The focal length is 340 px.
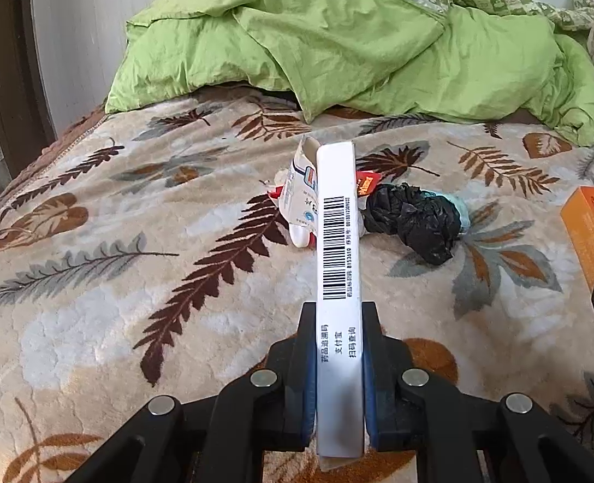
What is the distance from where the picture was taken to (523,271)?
9.50 inches

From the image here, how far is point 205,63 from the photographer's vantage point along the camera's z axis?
0.503 metres

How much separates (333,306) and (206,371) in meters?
0.126

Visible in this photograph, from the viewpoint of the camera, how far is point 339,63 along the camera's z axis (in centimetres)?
48.7

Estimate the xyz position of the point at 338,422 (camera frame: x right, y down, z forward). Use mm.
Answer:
(11, 53, 89)

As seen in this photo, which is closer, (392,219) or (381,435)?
(381,435)

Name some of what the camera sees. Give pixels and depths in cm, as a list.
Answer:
- white medicine box (337, 243): 11.0 cm
- crumpled black bag (414, 219): 24.3 cm

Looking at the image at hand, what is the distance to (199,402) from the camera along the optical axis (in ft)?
0.256

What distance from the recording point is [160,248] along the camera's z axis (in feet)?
0.932

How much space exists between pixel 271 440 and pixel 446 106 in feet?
1.989

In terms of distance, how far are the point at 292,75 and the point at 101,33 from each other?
2.405ft

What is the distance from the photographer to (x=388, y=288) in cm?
24.3

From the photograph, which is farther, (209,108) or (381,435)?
(209,108)

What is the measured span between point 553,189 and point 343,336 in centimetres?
41.0

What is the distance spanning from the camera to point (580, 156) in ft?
1.362

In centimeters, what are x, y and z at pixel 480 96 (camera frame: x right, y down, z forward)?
(33.1, -26.6, 50.9)

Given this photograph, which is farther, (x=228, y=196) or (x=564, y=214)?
(x=228, y=196)

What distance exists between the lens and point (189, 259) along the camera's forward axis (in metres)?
0.273
